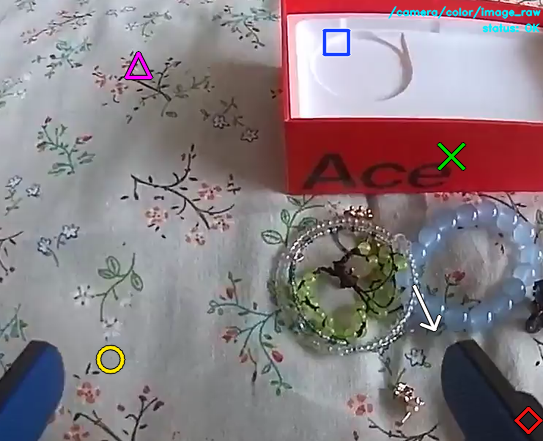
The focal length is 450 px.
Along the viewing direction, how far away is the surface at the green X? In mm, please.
191 mm
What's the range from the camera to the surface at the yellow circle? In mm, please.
183 mm
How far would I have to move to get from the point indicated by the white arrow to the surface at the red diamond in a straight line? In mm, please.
121 mm
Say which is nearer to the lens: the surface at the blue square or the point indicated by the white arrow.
the point indicated by the white arrow
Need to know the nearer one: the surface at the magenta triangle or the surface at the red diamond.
the surface at the red diamond
